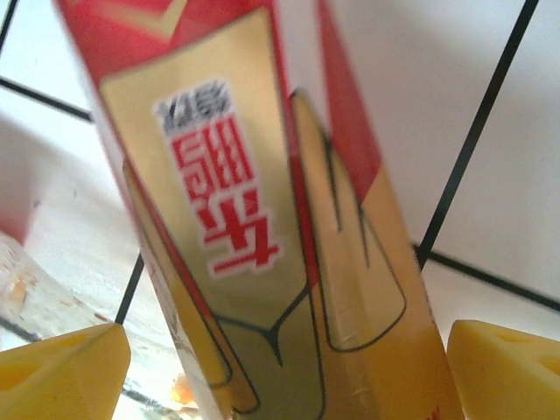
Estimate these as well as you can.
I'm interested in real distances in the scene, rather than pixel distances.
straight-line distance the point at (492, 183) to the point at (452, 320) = 50 millimetres
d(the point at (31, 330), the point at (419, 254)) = 167 millimetres
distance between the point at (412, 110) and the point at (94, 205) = 132 millimetres
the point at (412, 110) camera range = 123 millimetres
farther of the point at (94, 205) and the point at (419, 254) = the point at (94, 205)
